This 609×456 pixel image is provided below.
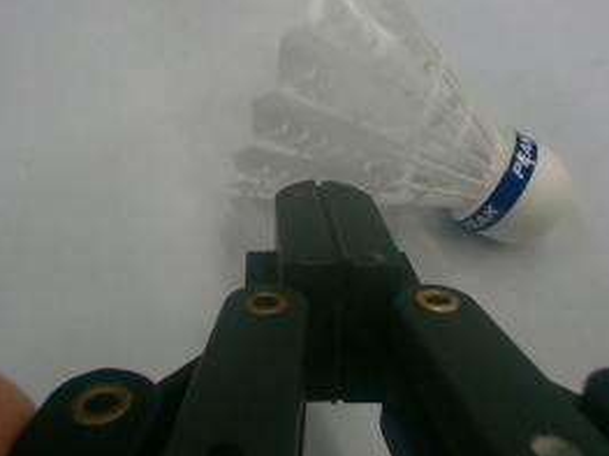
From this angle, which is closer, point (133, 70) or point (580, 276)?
point (580, 276)

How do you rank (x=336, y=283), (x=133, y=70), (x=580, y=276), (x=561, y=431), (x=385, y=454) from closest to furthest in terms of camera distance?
(x=561, y=431)
(x=336, y=283)
(x=385, y=454)
(x=580, y=276)
(x=133, y=70)

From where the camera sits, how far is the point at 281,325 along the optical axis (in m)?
0.070

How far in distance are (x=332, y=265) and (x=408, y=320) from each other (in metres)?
0.016

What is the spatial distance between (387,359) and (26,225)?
107mm

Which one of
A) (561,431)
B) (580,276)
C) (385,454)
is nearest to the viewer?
(561,431)

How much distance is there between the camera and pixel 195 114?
0.154 meters

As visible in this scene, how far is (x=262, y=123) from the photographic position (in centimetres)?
14.5

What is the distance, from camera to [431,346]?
66 millimetres

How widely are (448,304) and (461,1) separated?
0.482ft

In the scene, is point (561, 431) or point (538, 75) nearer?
point (561, 431)

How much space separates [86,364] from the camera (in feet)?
0.387

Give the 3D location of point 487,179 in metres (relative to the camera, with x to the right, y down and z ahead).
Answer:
(0.038, -0.010, 0.106)

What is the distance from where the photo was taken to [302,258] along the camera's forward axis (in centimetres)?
8.3

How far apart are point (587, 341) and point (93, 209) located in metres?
0.133

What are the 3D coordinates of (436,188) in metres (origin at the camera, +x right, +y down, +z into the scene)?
(0.029, -0.009, 0.114)

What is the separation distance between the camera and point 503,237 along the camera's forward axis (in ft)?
0.429

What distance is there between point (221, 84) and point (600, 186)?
0.118 metres

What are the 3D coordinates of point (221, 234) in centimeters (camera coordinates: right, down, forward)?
(-2.3, 0.2, 13.5)

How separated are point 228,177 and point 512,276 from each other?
81 millimetres

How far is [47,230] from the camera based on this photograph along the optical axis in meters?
0.135

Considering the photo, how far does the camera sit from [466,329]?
0.229ft

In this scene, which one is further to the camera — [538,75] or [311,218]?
[538,75]
